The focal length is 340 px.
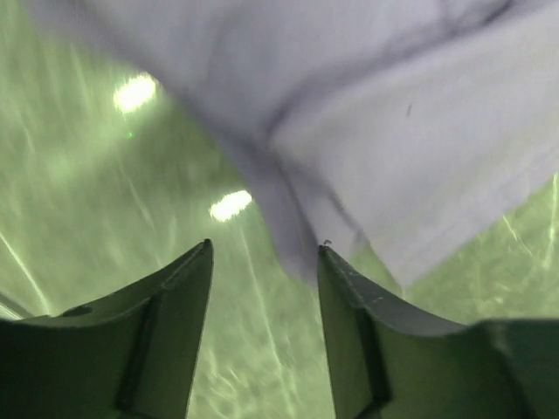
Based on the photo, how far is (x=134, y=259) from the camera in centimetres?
20.6

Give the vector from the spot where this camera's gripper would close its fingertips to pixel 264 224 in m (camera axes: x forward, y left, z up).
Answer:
(0.065, 0.003, 0.009)

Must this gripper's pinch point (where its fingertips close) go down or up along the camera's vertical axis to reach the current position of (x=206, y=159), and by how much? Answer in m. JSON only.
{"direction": "up", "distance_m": 0.047}

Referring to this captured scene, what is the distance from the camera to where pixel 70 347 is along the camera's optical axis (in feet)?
0.167

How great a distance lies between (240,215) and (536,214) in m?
0.225

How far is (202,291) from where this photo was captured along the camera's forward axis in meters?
0.132

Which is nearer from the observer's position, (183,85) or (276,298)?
(183,85)

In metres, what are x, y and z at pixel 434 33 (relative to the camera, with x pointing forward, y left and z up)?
(0.187, -0.087, 0.099)

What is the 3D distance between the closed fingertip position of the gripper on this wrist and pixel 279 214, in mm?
67

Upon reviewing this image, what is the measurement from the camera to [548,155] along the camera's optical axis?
23.8 cm

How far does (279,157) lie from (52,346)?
16.0 cm

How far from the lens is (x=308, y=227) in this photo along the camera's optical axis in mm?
221

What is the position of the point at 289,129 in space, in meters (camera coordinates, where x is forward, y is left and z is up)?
(0.190, -0.006, 0.045)

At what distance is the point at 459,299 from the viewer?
10.89 inches

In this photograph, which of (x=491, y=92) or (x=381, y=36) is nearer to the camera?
(x=381, y=36)

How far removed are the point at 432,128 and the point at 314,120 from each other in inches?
2.97

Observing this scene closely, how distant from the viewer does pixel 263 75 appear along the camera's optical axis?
18.0 centimetres

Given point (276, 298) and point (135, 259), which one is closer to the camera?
point (135, 259)

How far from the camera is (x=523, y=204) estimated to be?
9.89 inches

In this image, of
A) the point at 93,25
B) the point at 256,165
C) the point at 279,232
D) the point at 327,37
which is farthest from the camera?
the point at 279,232

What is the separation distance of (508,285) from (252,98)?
260mm

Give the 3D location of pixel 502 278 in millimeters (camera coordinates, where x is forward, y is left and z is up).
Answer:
(277, -184, -54)

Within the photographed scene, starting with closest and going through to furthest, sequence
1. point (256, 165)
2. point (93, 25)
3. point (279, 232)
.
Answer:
point (93, 25), point (256, 165), point (279, 232)

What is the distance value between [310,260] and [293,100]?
0.105m

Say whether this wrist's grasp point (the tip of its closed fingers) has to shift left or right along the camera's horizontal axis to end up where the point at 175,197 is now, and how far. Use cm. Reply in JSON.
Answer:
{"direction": "left", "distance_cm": 5.3}

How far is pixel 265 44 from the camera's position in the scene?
173 millimetres

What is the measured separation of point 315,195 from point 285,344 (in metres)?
0.120
